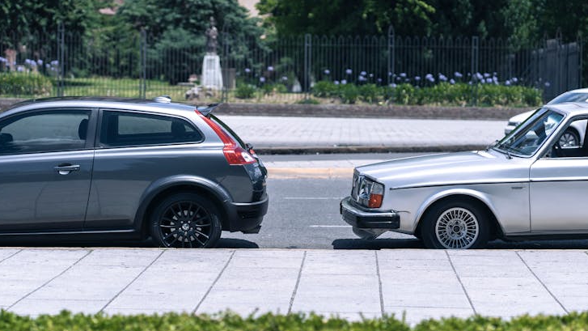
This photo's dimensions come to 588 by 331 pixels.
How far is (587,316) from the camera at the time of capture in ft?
18.0

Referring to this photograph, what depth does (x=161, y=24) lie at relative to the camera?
184 ft

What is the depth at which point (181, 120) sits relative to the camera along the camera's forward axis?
31.7 feet

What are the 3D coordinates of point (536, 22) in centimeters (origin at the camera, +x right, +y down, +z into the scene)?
(1158, -683, 4787)

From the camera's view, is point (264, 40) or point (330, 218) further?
point (264, 40)

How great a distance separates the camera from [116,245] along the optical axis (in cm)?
1012

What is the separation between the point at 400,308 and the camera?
6.67m

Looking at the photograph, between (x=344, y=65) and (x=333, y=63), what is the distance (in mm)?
473

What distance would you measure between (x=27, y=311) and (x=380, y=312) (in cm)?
229

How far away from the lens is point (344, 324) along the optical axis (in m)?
5.33

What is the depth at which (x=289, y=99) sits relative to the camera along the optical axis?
1340 inches

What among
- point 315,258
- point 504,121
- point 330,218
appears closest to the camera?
point 315,258

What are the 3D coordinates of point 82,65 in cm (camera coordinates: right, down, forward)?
(-895, -422, 4255)

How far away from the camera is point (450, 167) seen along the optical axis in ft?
30.8

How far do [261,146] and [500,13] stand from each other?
2388cm

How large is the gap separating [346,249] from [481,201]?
1.37m

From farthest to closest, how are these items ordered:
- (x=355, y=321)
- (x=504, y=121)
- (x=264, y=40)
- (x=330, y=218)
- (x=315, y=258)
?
1. (x=264, y=40)
2. (x=504, y=121)
3. (x=330, y=218)
4. (x=315, y=258)
5. (x=355, y=321)

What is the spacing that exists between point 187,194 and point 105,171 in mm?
787

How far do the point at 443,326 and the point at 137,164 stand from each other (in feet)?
15.8

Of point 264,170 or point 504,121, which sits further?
point 504,121

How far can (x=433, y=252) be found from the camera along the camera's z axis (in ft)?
28.8

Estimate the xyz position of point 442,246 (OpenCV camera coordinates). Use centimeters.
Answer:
(138, 75, 933)
